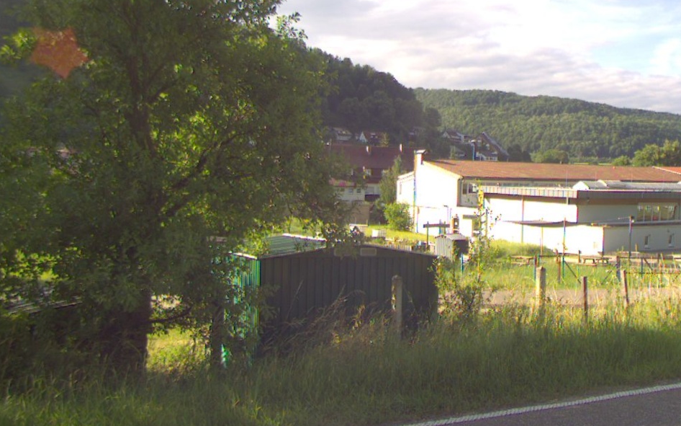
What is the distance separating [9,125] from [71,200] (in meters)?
1.00

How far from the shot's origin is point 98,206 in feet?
19.5

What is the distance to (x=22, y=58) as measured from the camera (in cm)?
716

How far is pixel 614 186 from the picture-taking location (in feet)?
188

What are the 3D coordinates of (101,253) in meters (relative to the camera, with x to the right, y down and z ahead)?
(-2.13, 0.35, 6.51)

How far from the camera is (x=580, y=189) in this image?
5570 cm

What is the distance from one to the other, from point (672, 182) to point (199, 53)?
71112mm

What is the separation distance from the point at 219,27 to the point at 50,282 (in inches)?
99.9

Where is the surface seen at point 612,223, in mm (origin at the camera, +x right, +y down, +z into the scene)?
(21666, 825, 54976)

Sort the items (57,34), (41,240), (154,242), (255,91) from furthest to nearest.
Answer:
(255,91) → (57,34) → (154,242) → (41,240)

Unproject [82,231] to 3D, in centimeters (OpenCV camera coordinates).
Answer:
(-232, 16, 656)

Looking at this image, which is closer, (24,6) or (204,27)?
(24,6)

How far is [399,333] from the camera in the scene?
852 centimetres

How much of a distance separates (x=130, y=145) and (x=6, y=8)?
1620mm

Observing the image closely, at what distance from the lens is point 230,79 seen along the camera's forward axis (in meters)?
7.16

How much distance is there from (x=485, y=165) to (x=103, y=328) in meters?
72.7

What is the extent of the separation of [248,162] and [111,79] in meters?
1.53

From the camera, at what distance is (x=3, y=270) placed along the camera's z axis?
726 centimetres

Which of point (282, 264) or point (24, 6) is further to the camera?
point (282, 264)

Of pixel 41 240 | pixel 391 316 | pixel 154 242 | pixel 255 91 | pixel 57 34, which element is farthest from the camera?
pixel 391 316

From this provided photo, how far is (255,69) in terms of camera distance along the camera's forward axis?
7.04 meters

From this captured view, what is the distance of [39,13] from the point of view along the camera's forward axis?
6340 mm
